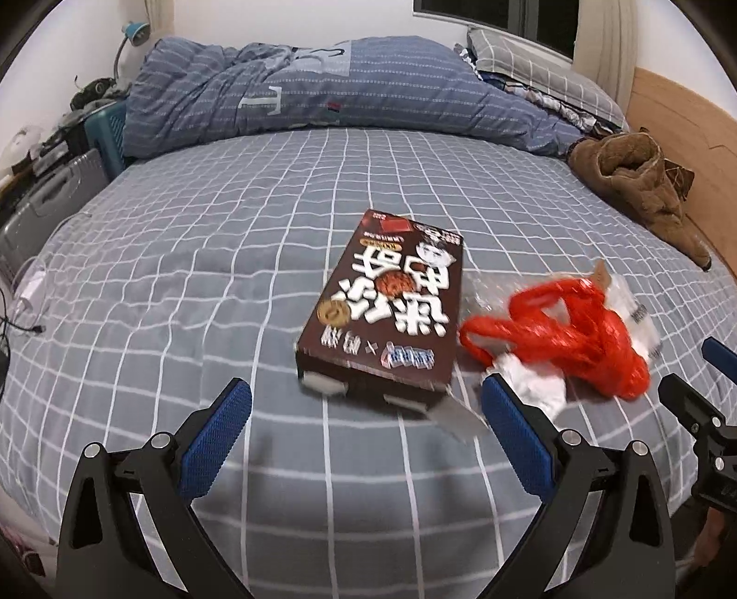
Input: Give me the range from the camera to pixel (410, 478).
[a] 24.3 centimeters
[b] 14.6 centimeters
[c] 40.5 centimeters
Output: b
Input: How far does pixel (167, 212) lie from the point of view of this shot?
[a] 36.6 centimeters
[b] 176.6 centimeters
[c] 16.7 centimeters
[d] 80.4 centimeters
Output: a
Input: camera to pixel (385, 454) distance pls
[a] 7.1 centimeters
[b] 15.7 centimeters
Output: b
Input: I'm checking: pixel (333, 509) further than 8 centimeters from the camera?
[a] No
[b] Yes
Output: b
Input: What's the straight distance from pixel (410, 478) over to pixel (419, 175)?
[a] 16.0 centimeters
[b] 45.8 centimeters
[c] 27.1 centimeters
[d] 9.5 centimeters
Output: b
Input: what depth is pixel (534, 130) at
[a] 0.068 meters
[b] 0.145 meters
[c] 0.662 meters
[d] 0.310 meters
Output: c
